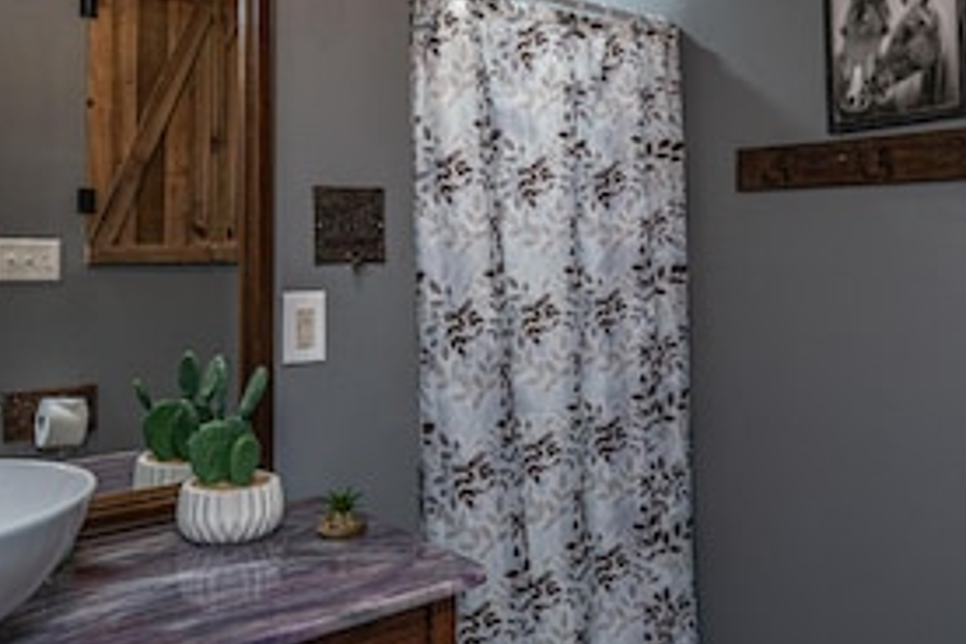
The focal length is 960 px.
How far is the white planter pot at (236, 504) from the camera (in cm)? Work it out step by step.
Opposite edges: (174, 514), (285, 505)
Physical size ~ 16.9 cm
Size in the image = sqrt((285 - 174)**2 + (514 - 505)**2) = 111 px
Distance = focal length * physical size / size in the image = 960 * 16.9 / 111 = 146.2 cm
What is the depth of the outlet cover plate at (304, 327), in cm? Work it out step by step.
Opposite edges: (304, 290), (304, 365)
Physical size ~ 13.7 cm
Size in the image = 365 - 290 = 75 px
Distance = focal length * physical size / size in the image = 960 * 13.7 / 75 = 175.4 cm
